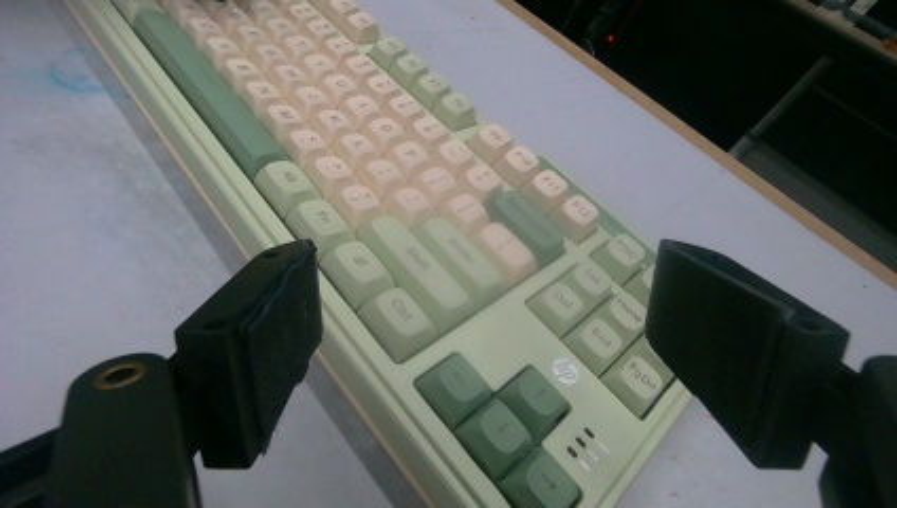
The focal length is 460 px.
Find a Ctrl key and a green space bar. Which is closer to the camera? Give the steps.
Ctrl key: pixel (400, 324), depth ≈ 14.8 cm
Green space bar: pixel (244, 136), depth ≈ 18.3 cm
Depths: 14.8 < 18.3
Closer: Ctrl key
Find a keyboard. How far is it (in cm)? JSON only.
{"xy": [519, 396], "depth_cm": 14.4}
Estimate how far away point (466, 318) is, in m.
0.165
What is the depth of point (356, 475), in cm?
14.1
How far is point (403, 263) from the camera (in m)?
0.164
